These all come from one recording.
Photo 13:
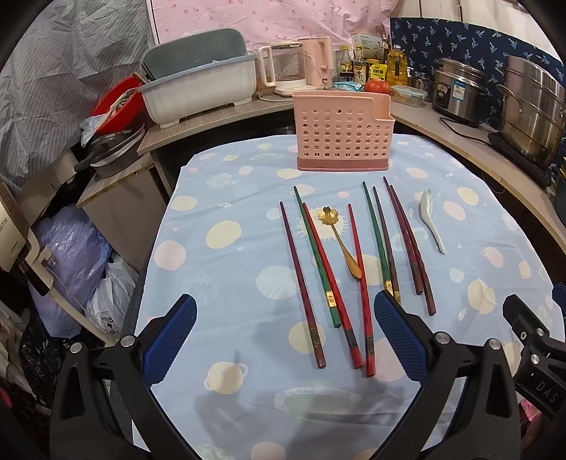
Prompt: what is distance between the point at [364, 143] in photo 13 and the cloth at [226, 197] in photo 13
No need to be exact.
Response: My estimate is 27 cm.

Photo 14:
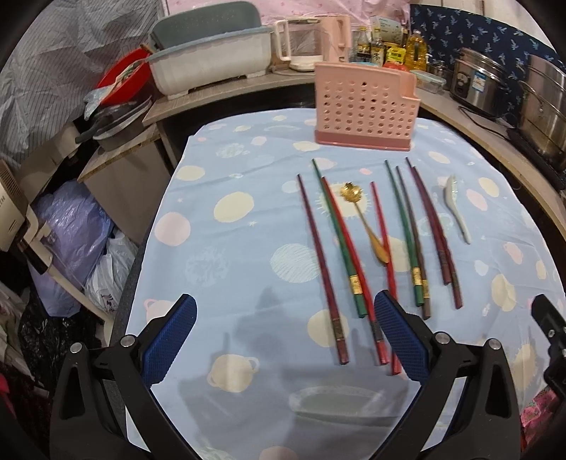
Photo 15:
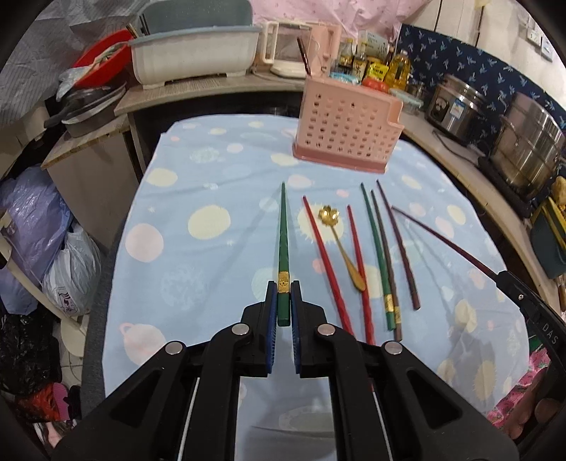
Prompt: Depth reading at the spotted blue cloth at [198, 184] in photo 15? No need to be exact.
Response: The depth is 29 cm.

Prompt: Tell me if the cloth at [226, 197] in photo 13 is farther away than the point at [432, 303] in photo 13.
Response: Yes

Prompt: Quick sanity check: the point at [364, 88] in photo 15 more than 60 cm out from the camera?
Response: No

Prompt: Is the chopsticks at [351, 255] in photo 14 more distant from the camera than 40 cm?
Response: No

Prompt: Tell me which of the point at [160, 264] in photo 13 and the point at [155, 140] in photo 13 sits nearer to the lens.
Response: The point at [160, 264] in photo 13 sits closer.

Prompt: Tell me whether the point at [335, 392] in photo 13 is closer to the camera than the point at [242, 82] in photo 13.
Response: Yes

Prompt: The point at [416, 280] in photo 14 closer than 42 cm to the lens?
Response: Yes

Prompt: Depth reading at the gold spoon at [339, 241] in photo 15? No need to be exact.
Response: Roughly 26 cm.

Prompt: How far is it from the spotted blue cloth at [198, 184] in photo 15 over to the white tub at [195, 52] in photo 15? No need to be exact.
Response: I'd say 48 cm.

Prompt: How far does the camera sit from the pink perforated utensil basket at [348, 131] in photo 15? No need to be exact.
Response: I'd say 32 cm.

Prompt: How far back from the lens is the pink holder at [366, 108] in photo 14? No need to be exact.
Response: That's 30 cm.

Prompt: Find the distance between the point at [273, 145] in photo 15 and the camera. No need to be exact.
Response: Roughly 39 cm.

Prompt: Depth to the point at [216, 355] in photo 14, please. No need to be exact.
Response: 16 cm.

